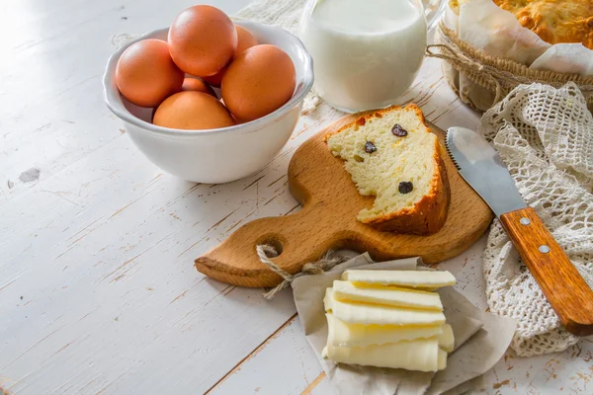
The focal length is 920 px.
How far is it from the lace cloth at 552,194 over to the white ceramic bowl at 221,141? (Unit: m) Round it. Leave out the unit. 0.22
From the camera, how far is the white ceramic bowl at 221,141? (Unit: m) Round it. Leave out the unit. 0.58
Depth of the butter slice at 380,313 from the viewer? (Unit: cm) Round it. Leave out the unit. 52
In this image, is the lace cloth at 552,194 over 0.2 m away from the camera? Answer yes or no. yes
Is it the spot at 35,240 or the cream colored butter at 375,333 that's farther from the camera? spot at 35,240
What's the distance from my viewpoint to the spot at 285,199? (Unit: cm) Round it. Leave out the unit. 64
